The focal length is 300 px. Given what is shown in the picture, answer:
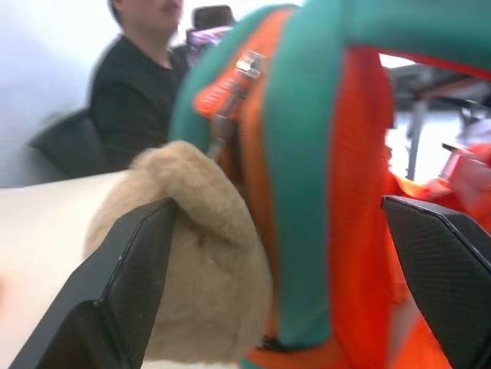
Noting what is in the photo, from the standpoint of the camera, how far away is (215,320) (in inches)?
3.86

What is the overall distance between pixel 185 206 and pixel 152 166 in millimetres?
16

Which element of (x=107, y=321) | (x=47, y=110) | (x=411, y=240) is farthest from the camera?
(x=47, y=110)

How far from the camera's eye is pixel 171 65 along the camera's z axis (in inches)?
33.02

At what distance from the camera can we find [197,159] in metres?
0.091

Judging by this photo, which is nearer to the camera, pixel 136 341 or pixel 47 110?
pixel 136 341

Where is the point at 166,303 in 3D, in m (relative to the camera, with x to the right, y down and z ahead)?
(-0.024, 0.036, 0.091)

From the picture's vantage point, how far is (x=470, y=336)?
6.4 cm

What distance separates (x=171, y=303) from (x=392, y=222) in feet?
0.249

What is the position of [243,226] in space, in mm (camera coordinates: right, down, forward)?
(-1, 13, 97)

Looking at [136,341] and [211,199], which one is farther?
[211,199]

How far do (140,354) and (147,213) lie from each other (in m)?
0.033

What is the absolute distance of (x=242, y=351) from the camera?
0.107 metres

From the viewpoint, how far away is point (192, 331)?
0.096 m

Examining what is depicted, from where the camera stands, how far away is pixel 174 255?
3.62 inches

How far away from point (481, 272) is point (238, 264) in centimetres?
6.4

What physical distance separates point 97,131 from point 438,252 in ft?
2.609

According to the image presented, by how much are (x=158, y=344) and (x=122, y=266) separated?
0.045 m

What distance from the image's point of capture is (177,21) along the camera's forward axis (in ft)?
2.629

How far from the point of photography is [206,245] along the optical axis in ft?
0.315

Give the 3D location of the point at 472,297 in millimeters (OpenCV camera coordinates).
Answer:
(48, 24, 64)

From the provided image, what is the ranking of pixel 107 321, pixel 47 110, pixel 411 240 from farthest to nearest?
pixel 47 110, pixel 411 240, pixel 107 321

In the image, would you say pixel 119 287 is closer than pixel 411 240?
Yes
